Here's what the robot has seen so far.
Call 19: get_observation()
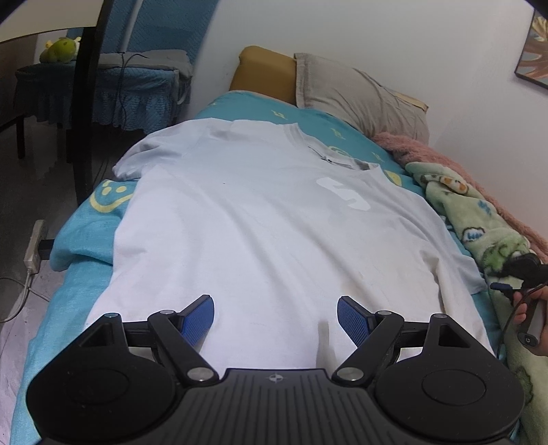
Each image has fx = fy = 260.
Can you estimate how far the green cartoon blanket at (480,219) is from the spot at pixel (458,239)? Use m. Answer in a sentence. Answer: The distance from the spot at pixel (458,239) to the green cartoon blanket at (480,219) is 0.108 m.
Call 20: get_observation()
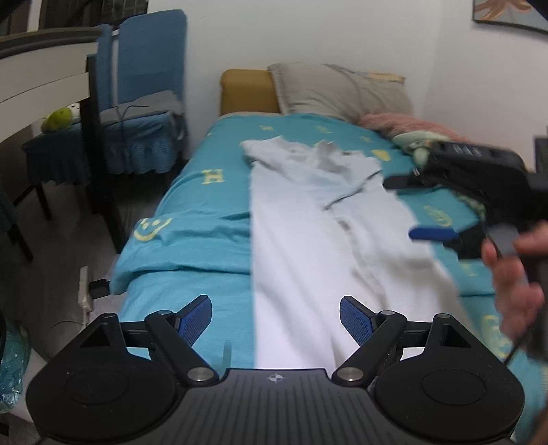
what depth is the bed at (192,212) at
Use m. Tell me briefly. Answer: The bed at (192,212) is at a depth of 0.370 m.
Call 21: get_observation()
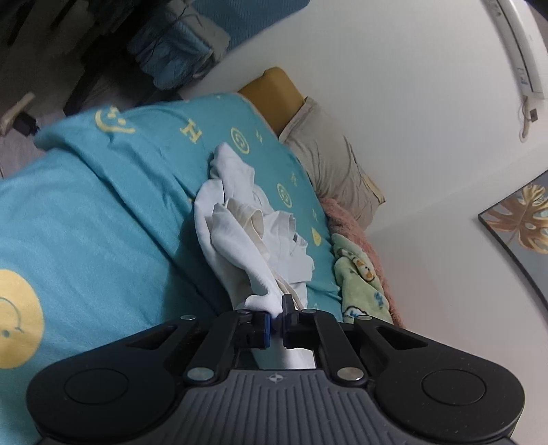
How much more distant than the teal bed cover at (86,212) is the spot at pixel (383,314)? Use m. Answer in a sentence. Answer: Depth-wise, the spot at pixel (383,314) exceeds the teal bed cover at (86,212) by 0.605 m.
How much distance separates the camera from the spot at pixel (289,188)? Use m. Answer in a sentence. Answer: The depth at the spot at pixel (289,188) is 0.800 m.
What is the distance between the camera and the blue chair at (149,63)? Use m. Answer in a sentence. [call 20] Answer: From the look of it, the blue chair at (149,63) is 0.892 m from the camera.
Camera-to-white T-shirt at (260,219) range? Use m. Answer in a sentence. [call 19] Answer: Looking through the camera, the white T-shirt at (260,219) is about 0.246 m away.
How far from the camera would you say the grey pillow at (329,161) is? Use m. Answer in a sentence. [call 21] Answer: The range from the camera to the grey pillow at (329,161) is 1.055 m.
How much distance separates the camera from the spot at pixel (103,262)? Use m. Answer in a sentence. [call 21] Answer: Relative to the camera, the spot at pixel (103,262) sits at a depth of 0.184 m.
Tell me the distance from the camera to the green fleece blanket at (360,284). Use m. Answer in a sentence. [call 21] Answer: The depth of the green fleece blanket at (360,284) is 0.792 m.
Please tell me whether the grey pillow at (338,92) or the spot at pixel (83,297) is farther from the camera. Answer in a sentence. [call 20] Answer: Of the grey pillow at (338,92) and the spot at pixel (83,297), the one with the larger depth is the grey pillow at (338,92).
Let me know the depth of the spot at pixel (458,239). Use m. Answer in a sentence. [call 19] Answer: The spot at pixel (458,239) lies at roughly 0.555 m from the camera.
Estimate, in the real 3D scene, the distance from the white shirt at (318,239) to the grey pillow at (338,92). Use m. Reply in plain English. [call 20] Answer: Straight-line distance, the white shirt at (318,239) to the grey pillow at (338,92): 0.887 m.
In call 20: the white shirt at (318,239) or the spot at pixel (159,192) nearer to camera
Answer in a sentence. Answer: Of the white shirt at (318,239) and the spot at pixel (159,192), the camera is closer to the white shirt at (318,239).
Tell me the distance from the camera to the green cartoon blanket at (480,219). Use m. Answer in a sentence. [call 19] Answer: The green cartoon blanket at (480,219) has a depth from the camera of 0.552 m.
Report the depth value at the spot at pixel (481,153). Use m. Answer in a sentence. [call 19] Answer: The range from the camera to the spot at pixel (481,153) is 0.856 m.
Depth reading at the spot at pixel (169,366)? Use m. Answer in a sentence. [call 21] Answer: The spot at pixel (169,366) lies at roughly 0.065 m from the camera.
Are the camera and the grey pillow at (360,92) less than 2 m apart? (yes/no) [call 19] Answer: yes
